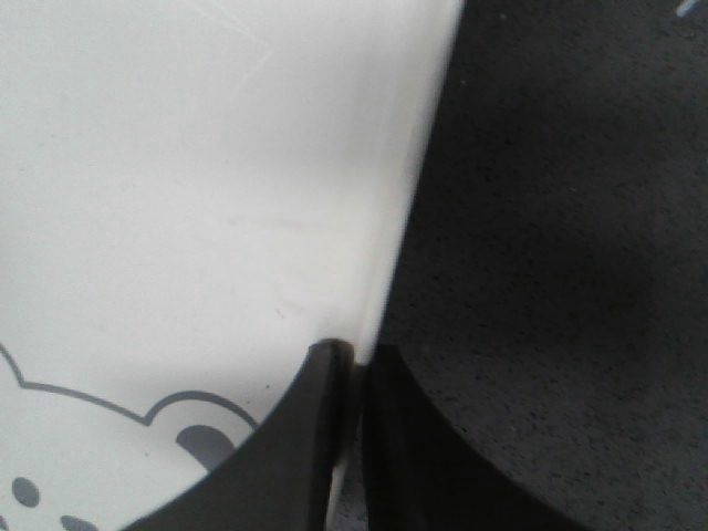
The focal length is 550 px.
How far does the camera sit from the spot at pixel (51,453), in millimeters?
165mm
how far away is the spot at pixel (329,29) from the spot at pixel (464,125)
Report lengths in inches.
7.1in
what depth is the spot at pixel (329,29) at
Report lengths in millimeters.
121mm
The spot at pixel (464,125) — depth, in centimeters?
29.0cm
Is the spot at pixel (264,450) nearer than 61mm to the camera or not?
No
